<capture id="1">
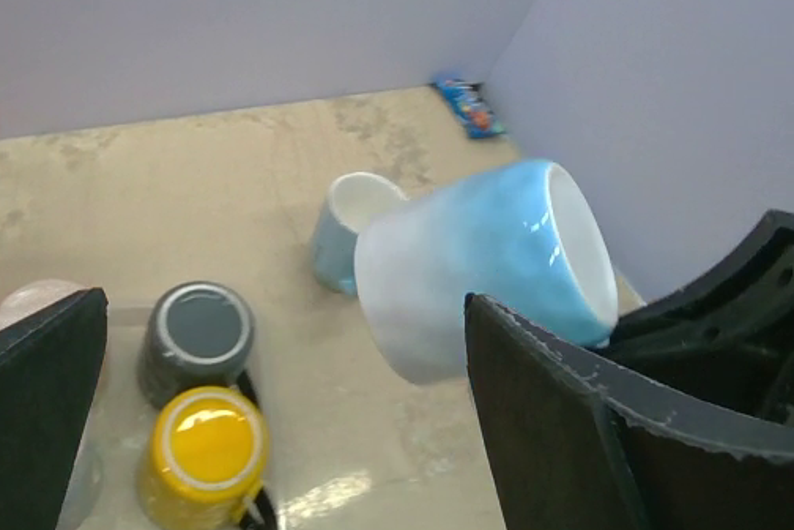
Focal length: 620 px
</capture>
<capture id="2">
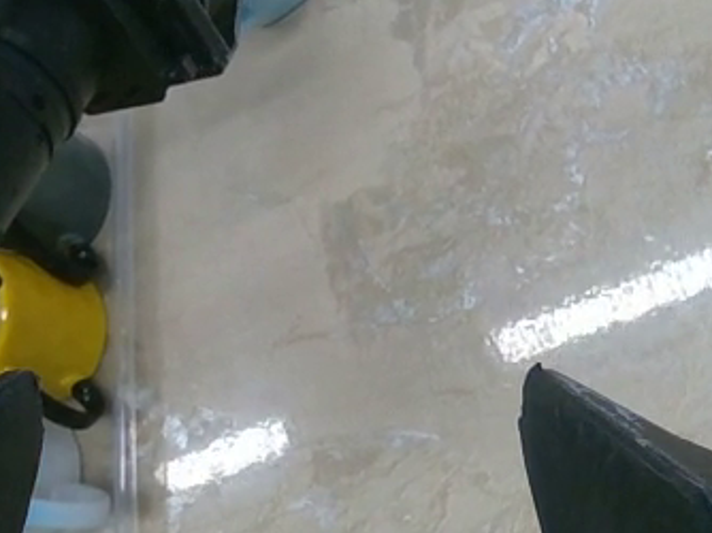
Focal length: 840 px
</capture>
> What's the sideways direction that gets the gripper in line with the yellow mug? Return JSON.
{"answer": "left"}
